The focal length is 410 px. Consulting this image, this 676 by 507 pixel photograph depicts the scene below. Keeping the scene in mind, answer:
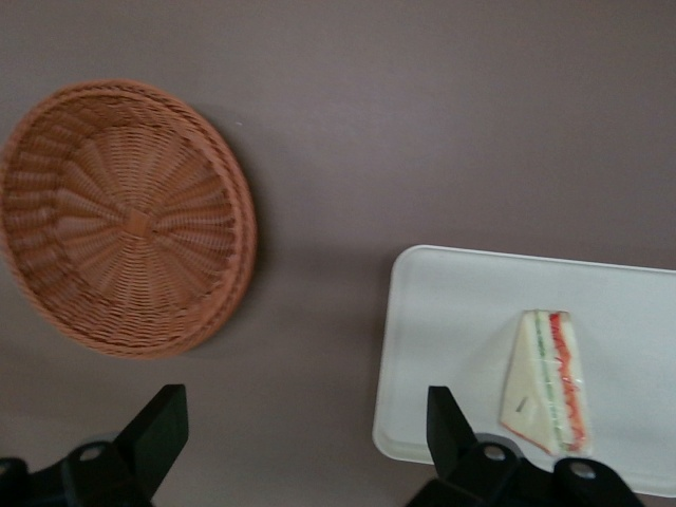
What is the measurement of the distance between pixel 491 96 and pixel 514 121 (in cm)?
3.5

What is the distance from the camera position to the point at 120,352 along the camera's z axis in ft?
1.50

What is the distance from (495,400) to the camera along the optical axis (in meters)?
0.48

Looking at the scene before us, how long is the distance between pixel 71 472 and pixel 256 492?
1.686ft

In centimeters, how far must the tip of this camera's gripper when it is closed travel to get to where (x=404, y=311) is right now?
31.7

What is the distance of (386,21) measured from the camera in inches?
16.32

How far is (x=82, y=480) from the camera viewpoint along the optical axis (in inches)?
3.68

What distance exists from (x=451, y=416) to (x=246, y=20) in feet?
1.46

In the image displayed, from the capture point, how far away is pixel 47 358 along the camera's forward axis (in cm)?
53.1

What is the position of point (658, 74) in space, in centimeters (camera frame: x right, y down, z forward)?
(31.1, -18.1, 40.0)

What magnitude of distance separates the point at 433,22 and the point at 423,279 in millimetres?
266

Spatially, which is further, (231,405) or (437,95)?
(231,405)

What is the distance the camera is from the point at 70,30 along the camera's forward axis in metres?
0.45

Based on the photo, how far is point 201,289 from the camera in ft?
1.55

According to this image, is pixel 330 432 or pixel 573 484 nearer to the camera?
pixel 573 484

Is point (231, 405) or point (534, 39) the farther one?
point (231, 405)

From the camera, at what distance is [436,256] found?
45.3 cm

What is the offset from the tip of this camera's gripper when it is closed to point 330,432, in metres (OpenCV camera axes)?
(-0.001, 0.164, 0.347)

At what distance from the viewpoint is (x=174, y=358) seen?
0.51 meters

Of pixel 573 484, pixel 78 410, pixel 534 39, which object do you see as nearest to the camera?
pixel 573 484

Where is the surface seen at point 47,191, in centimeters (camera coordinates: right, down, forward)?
(-33.5, -7.7, 46.3)

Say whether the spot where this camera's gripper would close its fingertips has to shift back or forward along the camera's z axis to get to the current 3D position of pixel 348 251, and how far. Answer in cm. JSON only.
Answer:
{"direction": "forward", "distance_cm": 30.1}

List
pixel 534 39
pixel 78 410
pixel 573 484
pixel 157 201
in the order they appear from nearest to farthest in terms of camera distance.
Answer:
pixel 573 484 < pixel 534 39 < pixel 157 201 < pixel 78 410

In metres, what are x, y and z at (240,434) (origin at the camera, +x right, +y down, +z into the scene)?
(-0.129, 0.225, 0.524)

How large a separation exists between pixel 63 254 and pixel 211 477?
341 mm

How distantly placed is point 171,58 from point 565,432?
0.55m

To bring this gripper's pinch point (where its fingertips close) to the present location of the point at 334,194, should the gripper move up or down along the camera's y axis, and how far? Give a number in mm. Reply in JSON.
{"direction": "up", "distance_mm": 123}
